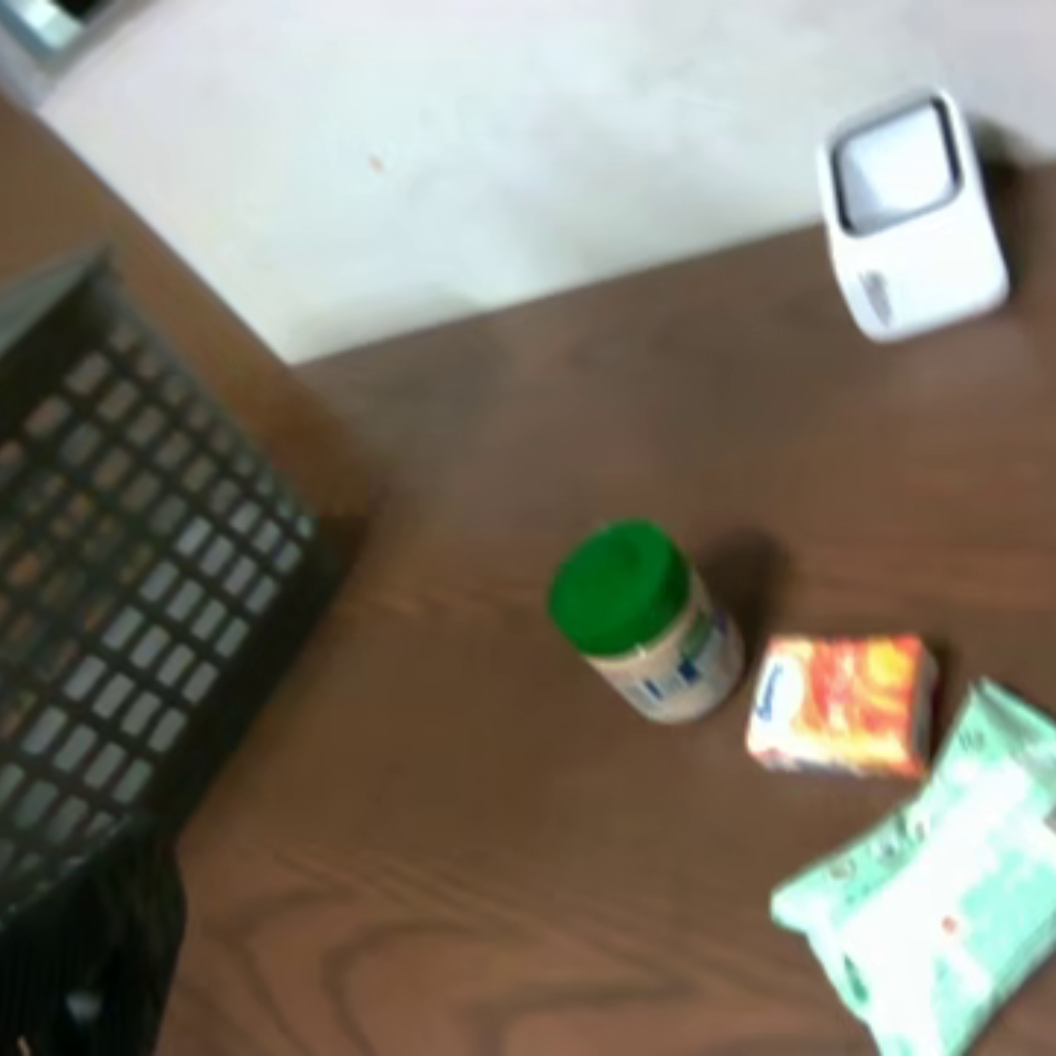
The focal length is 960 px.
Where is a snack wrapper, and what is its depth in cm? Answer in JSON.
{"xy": [840, 693], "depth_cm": 39.4}
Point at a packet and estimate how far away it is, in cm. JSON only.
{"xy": [937, 907], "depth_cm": 31.7}
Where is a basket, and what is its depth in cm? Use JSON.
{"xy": [19, 596], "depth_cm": 53.3}
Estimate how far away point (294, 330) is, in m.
1.049
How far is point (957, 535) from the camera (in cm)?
45.1
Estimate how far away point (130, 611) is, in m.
0.600
